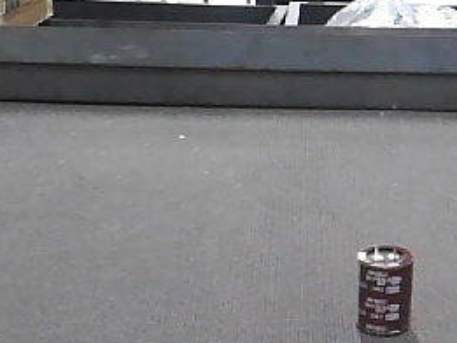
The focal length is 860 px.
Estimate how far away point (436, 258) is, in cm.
55.6
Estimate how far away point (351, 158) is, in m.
0.749
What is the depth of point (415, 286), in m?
0.519
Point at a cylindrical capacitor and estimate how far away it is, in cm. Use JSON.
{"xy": [382, 265], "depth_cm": 45.0}
